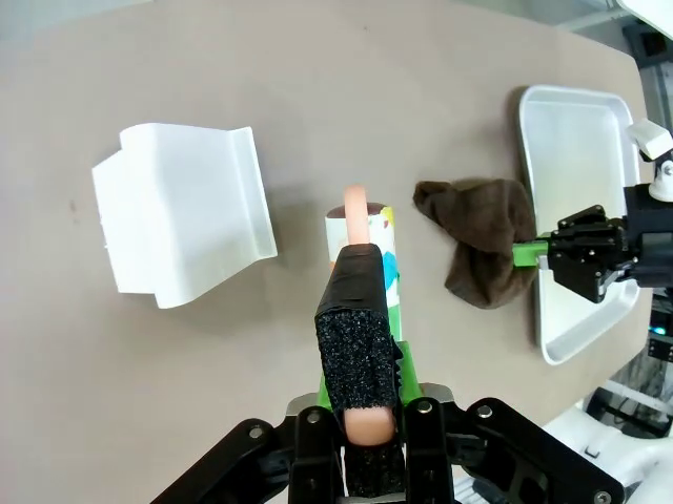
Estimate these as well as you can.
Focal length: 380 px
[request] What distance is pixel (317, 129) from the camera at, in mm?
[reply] 315 millimeters, roughly.
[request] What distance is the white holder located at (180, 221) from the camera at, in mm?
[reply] 208 millimeters, roughly.
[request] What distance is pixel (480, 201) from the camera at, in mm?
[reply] 328 millimeters, roughly.
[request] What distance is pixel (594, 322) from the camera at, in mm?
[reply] 512 millimeters, roughly.
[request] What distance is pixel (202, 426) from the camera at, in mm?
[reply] 318 millimeters, roughly.
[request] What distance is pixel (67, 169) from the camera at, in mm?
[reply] 241 millimeters, roughly.
